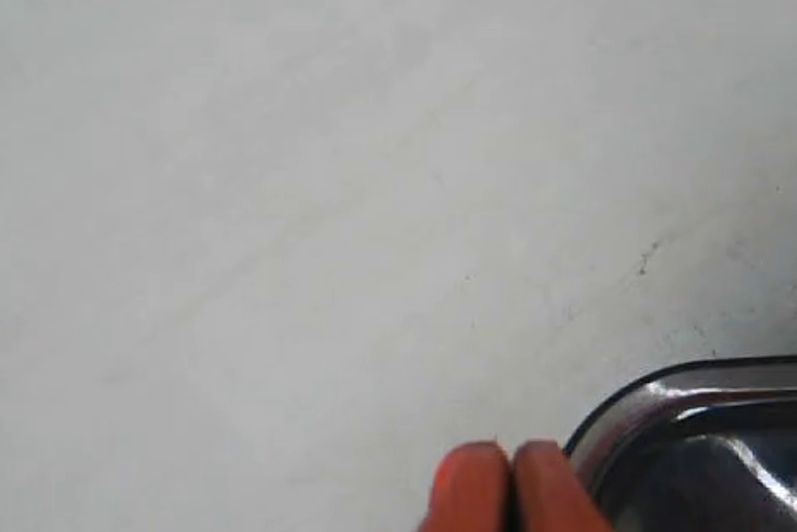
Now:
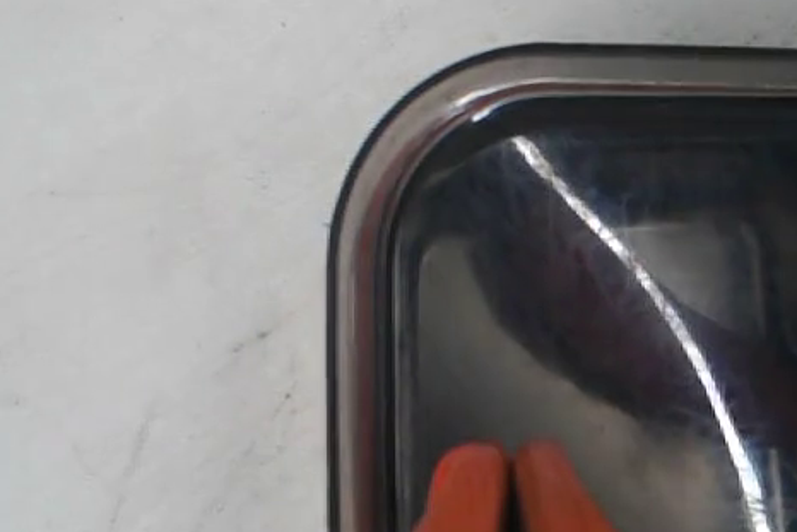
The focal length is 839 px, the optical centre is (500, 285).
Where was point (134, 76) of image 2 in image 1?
[354, 378]
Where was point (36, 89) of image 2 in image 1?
[279, 395]
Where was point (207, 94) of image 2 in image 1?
[411, 389]
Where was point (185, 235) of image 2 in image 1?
[394, 514]
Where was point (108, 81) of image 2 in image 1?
[334, 384]
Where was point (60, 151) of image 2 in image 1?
[296, 446]
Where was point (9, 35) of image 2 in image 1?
[259, 352]
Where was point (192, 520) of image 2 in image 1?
out of view
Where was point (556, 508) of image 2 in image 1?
on the gripper
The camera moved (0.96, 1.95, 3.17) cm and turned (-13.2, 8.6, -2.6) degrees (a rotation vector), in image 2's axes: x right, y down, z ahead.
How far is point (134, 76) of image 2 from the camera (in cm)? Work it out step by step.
Match in image 1: (354, 378)
Lens distortion: small
With the camera's turn undone = (354, 378) rotated by (13.2, -8.6, 2.6) degrees = (219, 173)
Disparity in y = 173 − 76 = 97 px
Pixels from centre = 173 − 285 = -112 px
Depth = (focal length × move down − pixels from centre × move ahead) / disparity = (839 × 1.95 − (-112) × 3.17) / 97 = (1636.05 − (-355.04)) / 97 = 1991.09 / 97 = 20.5 cm
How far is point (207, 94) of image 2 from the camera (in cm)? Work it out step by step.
Match in image 1: (411, 389)
Lens distortion: small
With the camera's turn undone = (411, 389) rotated by (13.2, -8.6, 2.6) degrees = (280, 188)
Disparity in y = 188 − 94 = 94 px
Pixels from centre = 188 − 285 = -97 px
Depth = (focal length × move down − pixels from centre × move ahead) / disparity = (839 × 1.95 − (-97) × 3.17) / 94 = (1636.05 − (-307.49)) / 94 = 1943.54 / 94 = 20.7 cm
